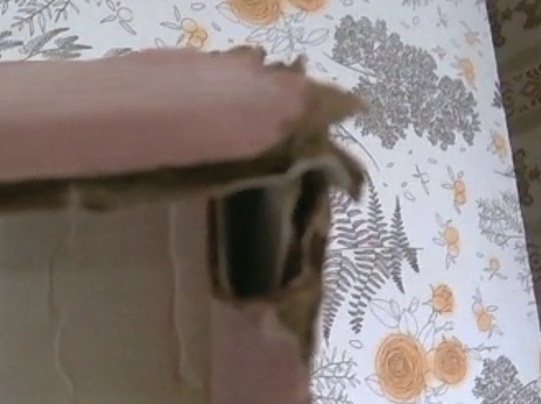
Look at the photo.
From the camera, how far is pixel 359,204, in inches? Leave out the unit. 15.5
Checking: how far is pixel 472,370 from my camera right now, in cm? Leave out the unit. 41.2
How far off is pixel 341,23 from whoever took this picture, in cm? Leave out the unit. 42.6
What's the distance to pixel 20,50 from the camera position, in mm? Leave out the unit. 305
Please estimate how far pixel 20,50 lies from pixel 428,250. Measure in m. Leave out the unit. 0.268
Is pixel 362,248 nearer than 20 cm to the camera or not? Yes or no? No
